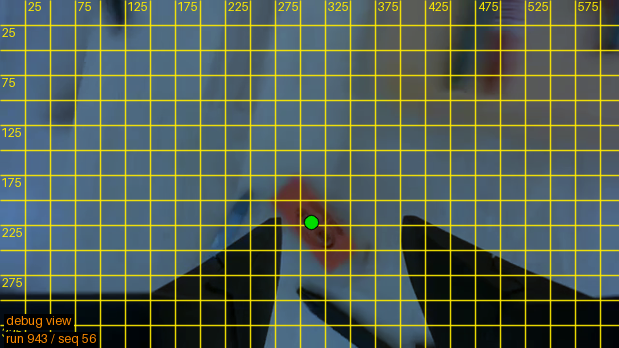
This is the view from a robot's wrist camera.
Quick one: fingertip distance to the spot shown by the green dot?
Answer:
5.3 cm
